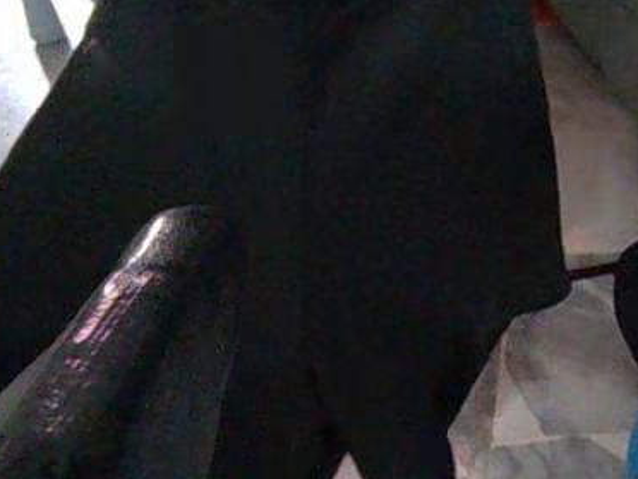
Q: i need the depth for pixel (76,359)
Answer in a sentence.
A: The camera is separated from pixel (76,359) by 6.5 centimetres.
Q: i need the depth for pixel (184,278)
Answer in a sentence.
A: The camera is separated from pixel (184,278) by 7.9 centimetres.
Q: i need the depth for pixel (177,373)
Answer in a sentence.
A: The camera is separated from pixel (177,373) by 7.2 centimetres.
Q: i need the depth for pixel (76,339)
Answer in a sentence.
A: The camera is separated from pixel (76,339) by 6.7 centimetres.
Q: i need the depth for pixel (230,313)
Answer in a sentence.
A: The camera is separated from pixel (230,313) by 9.3 centimetres.
Q: i need the depth for pixel (530,406)
Answer in a sentence.
A: The camera is separated from pixel (530,406) by 81.7 centimetres.
Q: I want to know how far pixel (230,313) is from pixel (184,278). Answer in a sentence.
A: The distance separating pixel (230,313) and pixel (184,278) is roughly 1.5 centimetres.
Q: How far away from the viewer does pixel (124,308) sit? Answer in a sentence.
A: The depth at pixel (124,308) is 7.1 centimetres.
